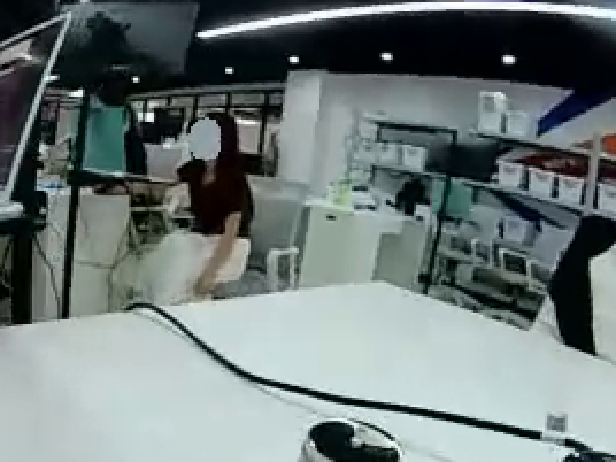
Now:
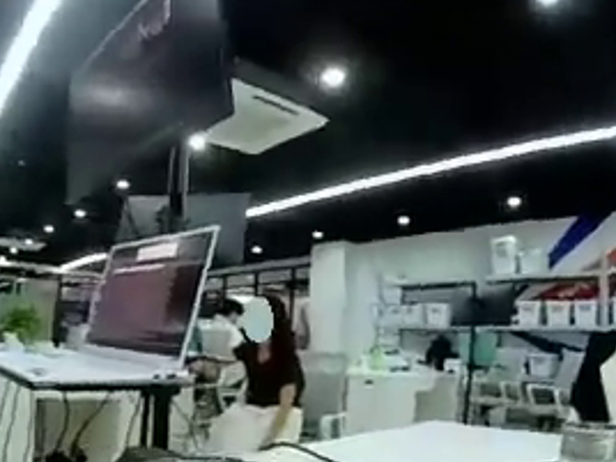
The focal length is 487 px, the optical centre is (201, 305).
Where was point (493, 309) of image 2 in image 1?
[472, 162]
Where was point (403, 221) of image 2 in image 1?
[386, 58]
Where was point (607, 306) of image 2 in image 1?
[594, 190]
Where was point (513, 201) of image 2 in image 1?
[507, 59]
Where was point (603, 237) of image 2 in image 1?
[598, 120]
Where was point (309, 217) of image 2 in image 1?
[285, 41]
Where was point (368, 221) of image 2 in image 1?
[349, 53]
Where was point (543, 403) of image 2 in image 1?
[514, 271]
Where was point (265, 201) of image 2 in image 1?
[236, 19]
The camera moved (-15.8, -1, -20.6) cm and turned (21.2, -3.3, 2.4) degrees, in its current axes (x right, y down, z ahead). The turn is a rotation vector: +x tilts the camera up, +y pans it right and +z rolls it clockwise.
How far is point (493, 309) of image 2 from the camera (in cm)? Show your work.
Same point in image 1: (472, 162)
Lens distortion: too large to triangulate
Depth by eye: about 332.8 cm
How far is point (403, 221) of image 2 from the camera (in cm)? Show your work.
Same point in image 1: (386, 58)
Lens distortion: too large to triangulate
Depth by eye: about 546.0 cm
